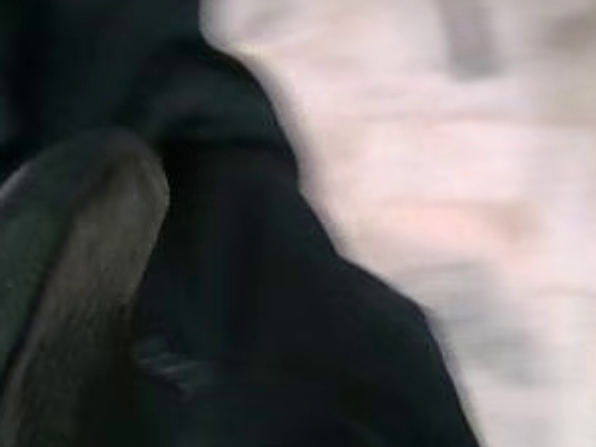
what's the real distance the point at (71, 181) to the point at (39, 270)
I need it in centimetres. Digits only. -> 1.3
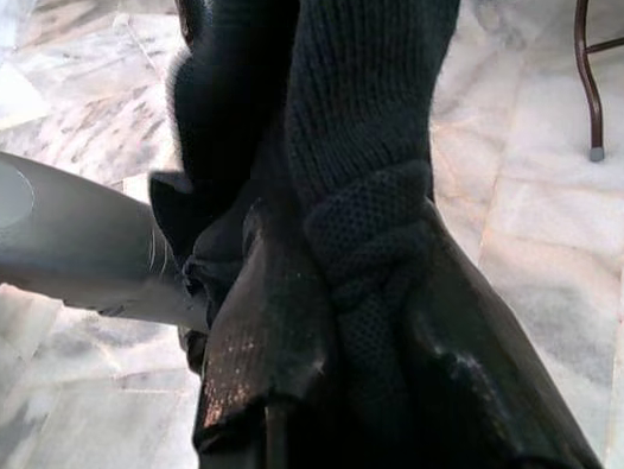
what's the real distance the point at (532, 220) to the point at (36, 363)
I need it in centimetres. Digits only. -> 104.4
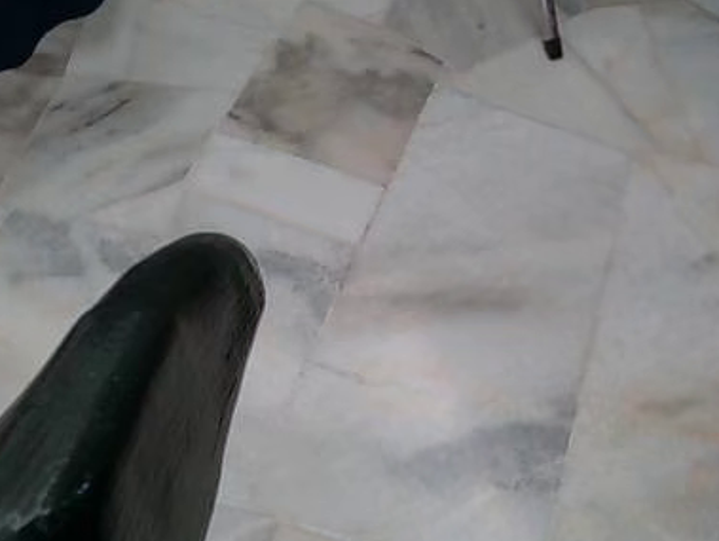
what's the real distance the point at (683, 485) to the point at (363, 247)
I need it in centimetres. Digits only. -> 48.3
